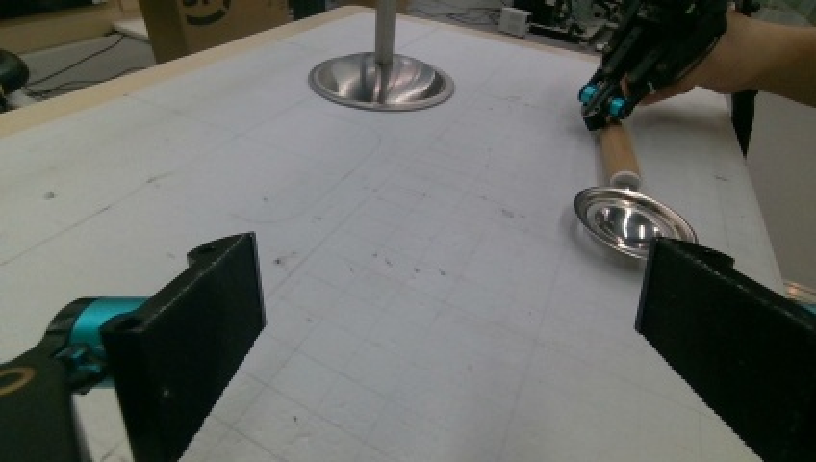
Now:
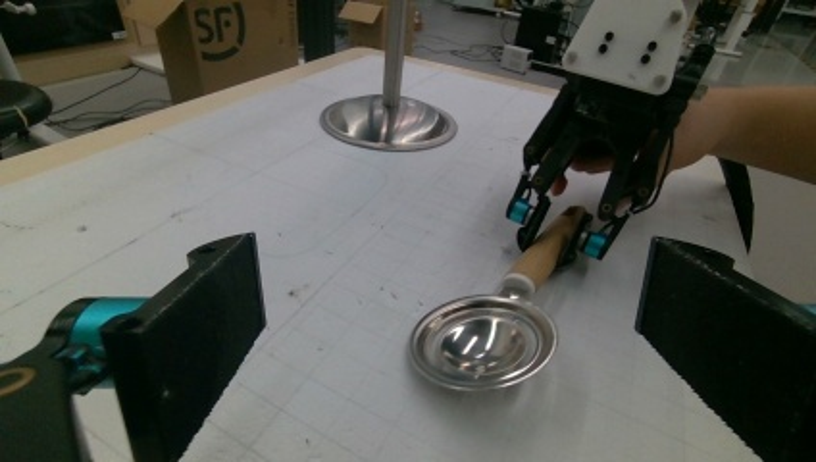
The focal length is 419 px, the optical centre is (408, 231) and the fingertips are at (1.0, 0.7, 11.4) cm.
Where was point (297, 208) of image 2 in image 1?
[284, 172]
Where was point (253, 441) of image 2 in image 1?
[236, 420]
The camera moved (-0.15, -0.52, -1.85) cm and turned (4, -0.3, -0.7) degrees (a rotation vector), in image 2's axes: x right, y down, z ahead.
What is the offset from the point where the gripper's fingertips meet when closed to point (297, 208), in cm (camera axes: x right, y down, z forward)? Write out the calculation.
Same point in image 1: (284, 172)
Lens distortion: small
With the camera's turn undone = (284, 172) rotated by (-4, 0.3, 0.7) degrees = (288, 200)
Shift in x = 288 - 297 = -9 px, too small to triangulate
Estimated depth: about 31.3 cm
Right of the camera = (x - centre x) * depth / focal length = (297 - 408) * 31.3 / 419 = -8.3 cm
Down from the camera = (y - centre y) * depth / focal length = (208 - 231) * 31.3 / 419 = -1.7 cm
From the fingertips = (right, down, depth) - fingertips = (-8.3, -1.7, 31.3) - (1.0, 0.7, 11.4) = (-9.3, -2.4, 19.9) cm
Would closing now pinch that exact spot? no
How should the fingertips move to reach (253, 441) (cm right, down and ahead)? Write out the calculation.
Same point in image 1: (236, 420)
Lens distortion: small
With the camera's turn undone = (236, 420) rotated by (-4, 0.3, 0.7) degrees = (230, 454)
Shift in x = 230 - 253 = -23 px
Pixels from centre = 230 - 408 = -178 px
Depth = (focal length * move right - pixels from centre * move ahead) / shift = (419 * (-0.15) - (-178) * (-1.85)) / (-23) = (-62.85 - 329.3) / (-23) = -392.15 / (-23) = 17.1 cm
Right of the camera = (x - centre x) * depth / focal length = (253 - 408) * 17.1 / 419 = -6.3 cm
Down from the camera = (y - centre y) * depth / focal length = (441 - 231) * 17.1 / 419 = 8.6 cm
From the fingertips = (right, down, depth) - fingertips = (-6.3, 8.6, 17.1) - (1.0, 0.7, 11.4) = (-7.3, 7.9, 5.7) cm
Would closing now pinch that exact spot? no
